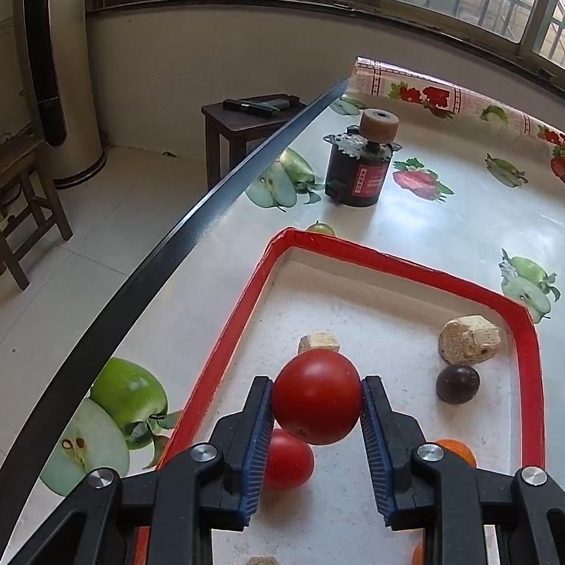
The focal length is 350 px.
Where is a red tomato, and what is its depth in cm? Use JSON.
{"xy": [315, 399], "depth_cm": 10.3}
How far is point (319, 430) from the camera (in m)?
0.105
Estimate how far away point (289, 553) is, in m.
0.143
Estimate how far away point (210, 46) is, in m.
1.165
